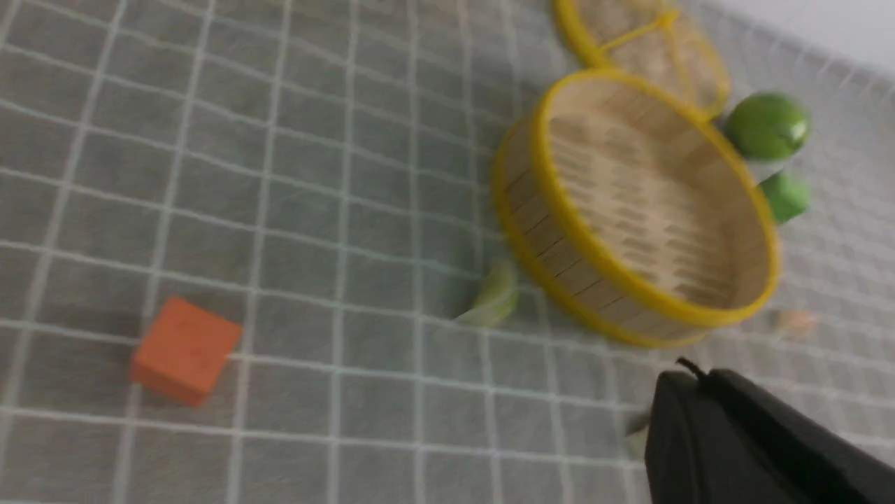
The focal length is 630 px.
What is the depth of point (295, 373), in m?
0.33
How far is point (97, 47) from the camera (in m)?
0.35
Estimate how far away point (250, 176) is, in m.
0.36
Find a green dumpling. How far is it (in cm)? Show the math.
Pixel: (493, 298)
Endpoints: (482, 288), (513, 310)
Size in the image = sqrt((513 - 482)^2 + (310 - 288)^2) = 38 px
Real size: about 2.4 cm
Depth = focal length * real size / size in the image = 630 * 2.4 / 38 = 39.8 cm
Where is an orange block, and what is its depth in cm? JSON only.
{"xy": [185, 349], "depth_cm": 27.6}
